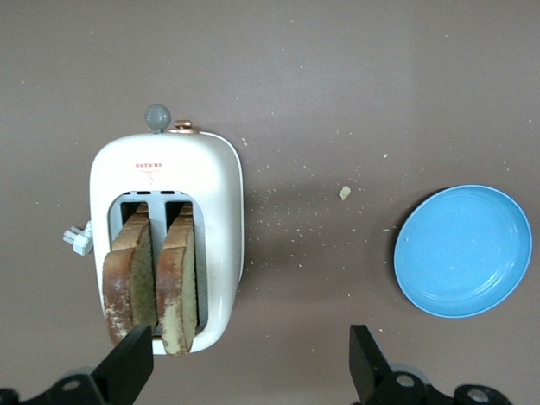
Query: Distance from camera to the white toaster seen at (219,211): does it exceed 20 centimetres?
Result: Yes
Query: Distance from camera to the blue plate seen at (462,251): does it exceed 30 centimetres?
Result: Yes
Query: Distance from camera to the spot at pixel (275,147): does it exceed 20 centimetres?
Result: Yes
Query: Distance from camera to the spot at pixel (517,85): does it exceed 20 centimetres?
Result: Yes
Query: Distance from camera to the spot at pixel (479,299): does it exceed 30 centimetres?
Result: Yes
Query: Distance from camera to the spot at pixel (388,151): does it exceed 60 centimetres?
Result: No
